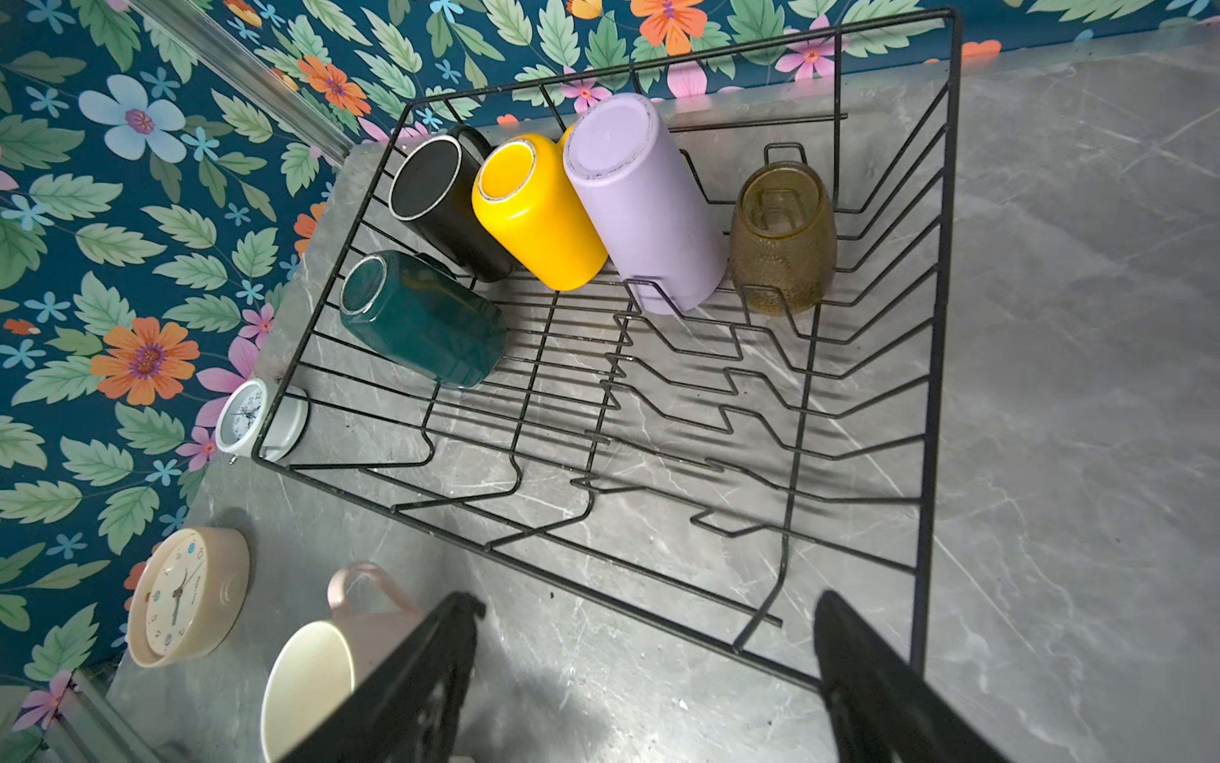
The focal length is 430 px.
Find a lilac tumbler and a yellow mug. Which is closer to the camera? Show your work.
Lilac tumbler: pixel (624, 165), depth ≈ 22.9 cm
Yellow mug: pixel (523, 197), depth ≈ 30.2 cm
Comparison: 22.9 < 30.2
Closer: lilac tumbler
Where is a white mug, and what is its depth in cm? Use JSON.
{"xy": [307, 660], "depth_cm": 29.2}
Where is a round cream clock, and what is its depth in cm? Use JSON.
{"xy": [197, 573], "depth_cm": 44.8}
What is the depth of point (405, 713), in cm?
6.9
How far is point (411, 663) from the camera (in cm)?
7.0
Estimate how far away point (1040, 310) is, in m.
0.276
